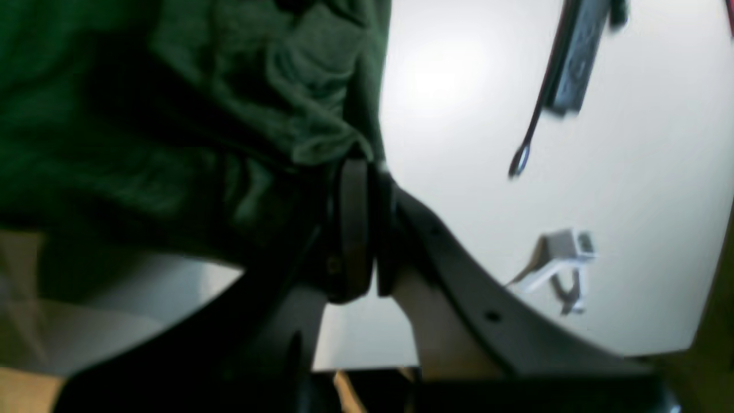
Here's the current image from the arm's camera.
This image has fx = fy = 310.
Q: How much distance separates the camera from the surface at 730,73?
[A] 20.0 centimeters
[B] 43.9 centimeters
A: [B] 43.9 centimeters
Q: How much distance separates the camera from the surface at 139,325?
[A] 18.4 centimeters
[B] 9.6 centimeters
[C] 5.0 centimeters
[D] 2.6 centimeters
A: [A] 18.4 centimeters
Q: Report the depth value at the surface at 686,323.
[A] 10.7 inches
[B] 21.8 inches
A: [B] 21.8 inches
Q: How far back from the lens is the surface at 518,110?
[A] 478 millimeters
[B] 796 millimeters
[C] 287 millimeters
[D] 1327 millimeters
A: [C] 287 millimeters
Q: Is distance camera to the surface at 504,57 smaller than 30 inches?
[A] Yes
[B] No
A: [A] Yes
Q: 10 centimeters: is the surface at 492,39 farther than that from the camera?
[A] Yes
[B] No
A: [A] Yes
